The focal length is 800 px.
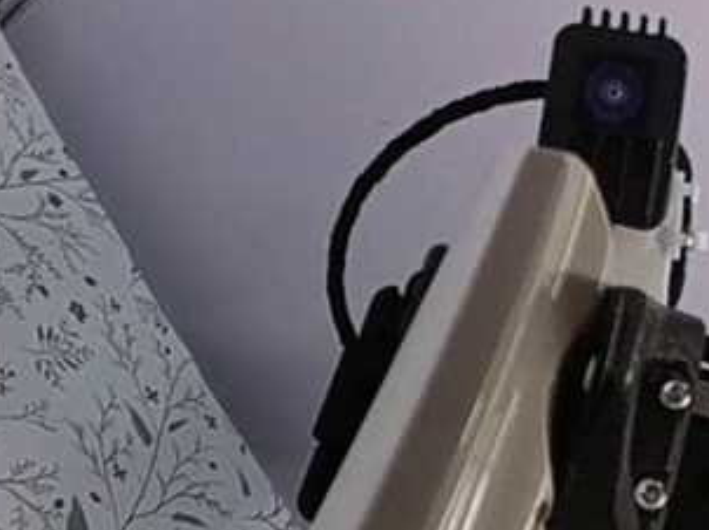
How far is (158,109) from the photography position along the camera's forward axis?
0.696 metres

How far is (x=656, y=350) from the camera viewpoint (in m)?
0.134

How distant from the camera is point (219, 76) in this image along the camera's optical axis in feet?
2.225

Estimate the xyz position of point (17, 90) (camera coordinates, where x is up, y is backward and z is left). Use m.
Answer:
(0.149, -0.633, 0.288)

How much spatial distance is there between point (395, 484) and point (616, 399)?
0.125ft

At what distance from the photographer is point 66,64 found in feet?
2.363

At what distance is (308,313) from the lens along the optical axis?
2.209 feet

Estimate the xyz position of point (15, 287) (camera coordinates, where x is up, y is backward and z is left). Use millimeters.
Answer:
(-16, -493, 222)

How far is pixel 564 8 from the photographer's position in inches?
23.40

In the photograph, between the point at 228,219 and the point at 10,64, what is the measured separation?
240 mm

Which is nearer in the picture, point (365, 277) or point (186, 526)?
point (186, 526)

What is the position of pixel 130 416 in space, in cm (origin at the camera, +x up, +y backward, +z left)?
(-10.3, -52.1, 15.0)

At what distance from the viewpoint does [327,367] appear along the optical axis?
2.209 ft

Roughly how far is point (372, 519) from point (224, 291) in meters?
0.626

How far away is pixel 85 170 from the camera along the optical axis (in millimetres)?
721

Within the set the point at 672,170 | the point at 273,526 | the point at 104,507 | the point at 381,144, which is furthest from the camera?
the point at 381,144

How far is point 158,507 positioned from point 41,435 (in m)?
0.096

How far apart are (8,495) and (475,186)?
0.410m

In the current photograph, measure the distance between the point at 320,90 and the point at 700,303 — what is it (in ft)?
1.159

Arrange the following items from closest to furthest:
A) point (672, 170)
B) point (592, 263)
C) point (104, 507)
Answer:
1. point (592, 263)
2. point (672, 170)
3. point (104, 507)

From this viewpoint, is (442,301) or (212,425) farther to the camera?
(212,425)

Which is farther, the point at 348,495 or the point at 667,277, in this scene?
the point at 667,277

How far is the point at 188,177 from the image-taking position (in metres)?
0.694
